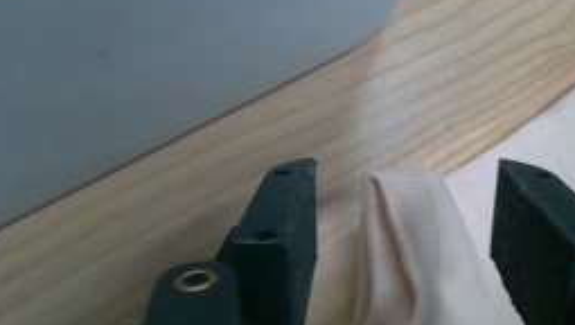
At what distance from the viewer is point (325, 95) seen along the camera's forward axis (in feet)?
0.53

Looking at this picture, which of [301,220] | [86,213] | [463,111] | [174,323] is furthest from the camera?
[463,111]

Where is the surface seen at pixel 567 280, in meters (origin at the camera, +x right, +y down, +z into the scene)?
(0.041, 0.017, 0.066)

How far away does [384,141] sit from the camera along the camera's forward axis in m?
0.16

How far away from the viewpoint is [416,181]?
0.494 feet

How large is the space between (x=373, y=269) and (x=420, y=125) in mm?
54

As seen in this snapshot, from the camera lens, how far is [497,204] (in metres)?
0.10

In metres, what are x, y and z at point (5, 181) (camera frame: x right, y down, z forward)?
(-0.059, 0.004, 0.114)

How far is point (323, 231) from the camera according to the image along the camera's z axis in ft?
0.46

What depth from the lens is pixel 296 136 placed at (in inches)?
6.07

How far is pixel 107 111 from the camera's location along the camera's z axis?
113 mm

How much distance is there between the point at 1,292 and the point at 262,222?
3.19 inches

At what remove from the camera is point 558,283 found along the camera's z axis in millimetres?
69

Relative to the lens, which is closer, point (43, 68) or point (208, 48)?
point (43, 68)

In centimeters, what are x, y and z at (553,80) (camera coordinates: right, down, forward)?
(10.4, -3.2, 17.9)

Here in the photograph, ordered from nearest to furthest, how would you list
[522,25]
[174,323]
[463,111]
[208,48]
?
[174,323] → [208,48] → [463,111] → [522,25]

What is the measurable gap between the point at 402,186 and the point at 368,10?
0.06m

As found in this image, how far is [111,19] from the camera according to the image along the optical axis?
89 mm

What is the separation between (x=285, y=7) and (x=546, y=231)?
78 millimetres

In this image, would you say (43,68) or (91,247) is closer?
(43,68)

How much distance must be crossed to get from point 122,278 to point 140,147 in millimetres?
34

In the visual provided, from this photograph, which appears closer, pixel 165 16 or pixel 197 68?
pixel 165 16

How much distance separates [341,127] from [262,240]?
87mm
